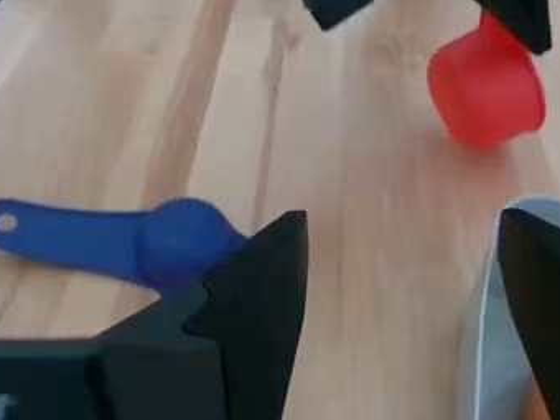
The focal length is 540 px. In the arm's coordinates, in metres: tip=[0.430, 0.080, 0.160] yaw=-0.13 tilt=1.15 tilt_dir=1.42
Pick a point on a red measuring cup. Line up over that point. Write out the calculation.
Red measuring cup: at (488, 93)
Going straight down, the gripper lands: below the picture
Offset right in the picture: about 0.076 m
Offset up in the picture: about 0.177 m
Picture right, in the arm's axes = (cos(yaw), sin(yaw)) = (cos(-0.13), sin(-0.13)) = (0.992, -0.130)
Picture up, in the arm's axes = (-sin(yaw), cos(yaw)) = (0.130, 0.992)
Move = offset right * picture right + offset up * picture up = 0.076 * (0.992, -0.130) + 0.177 * (0.130, 0.992) = (0.098, 0.166) m
Target = tip + move = (0.430, 0.080) + (0.098, 0.166) = (0.528, 0.246) m
Distance to move = sqrt(0.098^2 + 0.166^2) = 0.193 m
Lined up to begin with (within 0.02 m)? 0.193 >= 0.02, so no
